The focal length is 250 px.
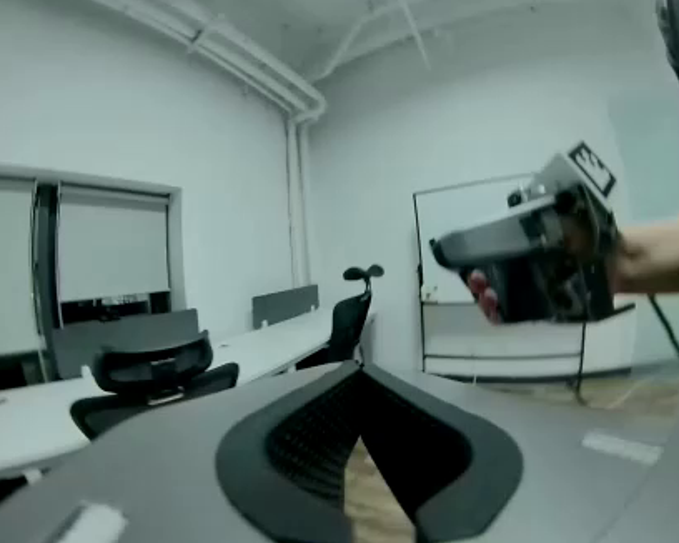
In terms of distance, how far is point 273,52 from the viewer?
6.728 ft

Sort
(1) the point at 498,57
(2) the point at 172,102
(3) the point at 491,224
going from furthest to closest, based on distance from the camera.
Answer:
(1) the point at 498,57 > (2) the point at 172,102 > (3) the point at 491,224

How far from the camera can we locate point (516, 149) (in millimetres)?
1666

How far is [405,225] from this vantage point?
7.225 feet

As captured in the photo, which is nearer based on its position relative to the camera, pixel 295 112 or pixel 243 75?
pixel 243 75

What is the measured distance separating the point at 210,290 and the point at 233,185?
2.765 ft

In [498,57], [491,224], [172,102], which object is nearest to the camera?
[491,224]

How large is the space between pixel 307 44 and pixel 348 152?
4.419 ft

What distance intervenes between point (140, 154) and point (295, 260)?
158.1cm

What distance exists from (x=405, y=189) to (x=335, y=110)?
1248 mm

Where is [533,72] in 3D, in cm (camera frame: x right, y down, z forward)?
(175.1, -176.7, 146.0)

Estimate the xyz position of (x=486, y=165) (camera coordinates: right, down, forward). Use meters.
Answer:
(1.260, -0.888, 1.811)

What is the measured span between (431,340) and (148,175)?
248.7cm

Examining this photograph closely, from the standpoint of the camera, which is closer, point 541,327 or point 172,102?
point 172,102

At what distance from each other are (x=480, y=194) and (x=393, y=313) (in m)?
1.300

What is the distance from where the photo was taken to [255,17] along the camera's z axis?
1.631 m

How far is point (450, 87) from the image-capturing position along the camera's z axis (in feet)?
6.079

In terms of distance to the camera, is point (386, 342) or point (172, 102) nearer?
point (172, 102)

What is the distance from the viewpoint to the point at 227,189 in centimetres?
181.2

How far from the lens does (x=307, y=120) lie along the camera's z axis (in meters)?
2.460

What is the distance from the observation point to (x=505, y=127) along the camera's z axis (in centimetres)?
168.3

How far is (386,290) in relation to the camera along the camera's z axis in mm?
2325

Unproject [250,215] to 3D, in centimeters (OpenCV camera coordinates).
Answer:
(-75.5, -46.0, 202.1)
